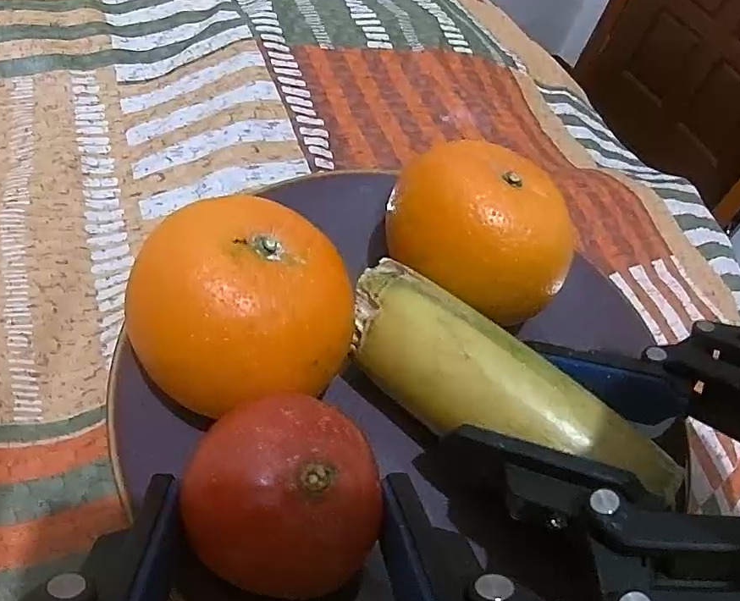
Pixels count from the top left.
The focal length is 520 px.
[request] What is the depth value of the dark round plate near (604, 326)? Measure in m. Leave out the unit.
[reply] 0.195
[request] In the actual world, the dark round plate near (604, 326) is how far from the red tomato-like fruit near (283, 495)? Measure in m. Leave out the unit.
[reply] 0.154
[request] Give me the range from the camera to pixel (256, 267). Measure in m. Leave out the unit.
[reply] 0.123
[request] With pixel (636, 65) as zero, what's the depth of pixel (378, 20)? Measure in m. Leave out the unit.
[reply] -1.365
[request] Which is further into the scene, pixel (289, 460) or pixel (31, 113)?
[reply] pixel (31, 113)
